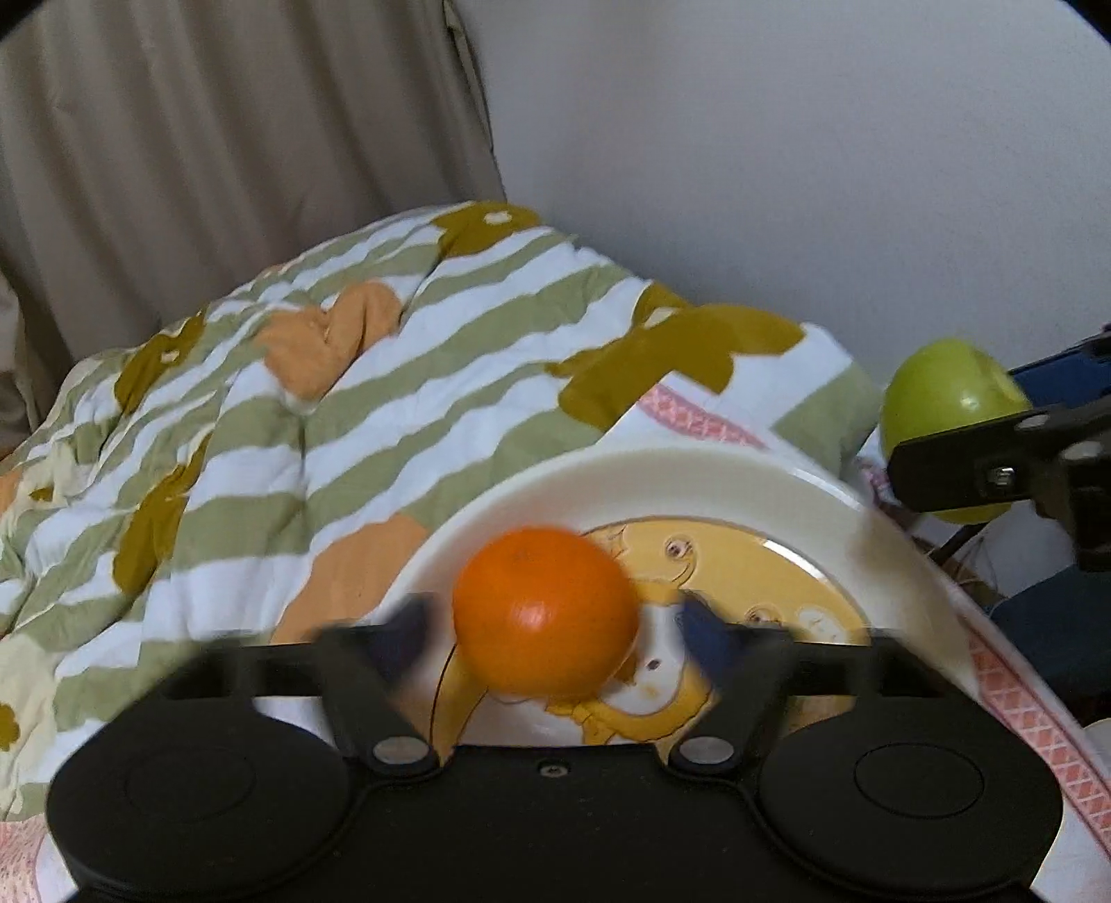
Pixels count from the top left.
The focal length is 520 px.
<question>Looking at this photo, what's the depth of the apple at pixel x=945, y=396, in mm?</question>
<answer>Looks like 102 millimeters.</answer>
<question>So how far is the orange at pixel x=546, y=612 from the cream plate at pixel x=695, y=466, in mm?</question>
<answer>About 89 millimeters apart.</answer>
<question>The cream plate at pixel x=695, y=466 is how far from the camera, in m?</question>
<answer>Around 0.19 meters.</answer>
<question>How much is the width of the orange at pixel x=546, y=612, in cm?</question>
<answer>Around 5 centimeters, I'd say.</answer>
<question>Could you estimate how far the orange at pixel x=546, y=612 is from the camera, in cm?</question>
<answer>13 centimeters.</answer>
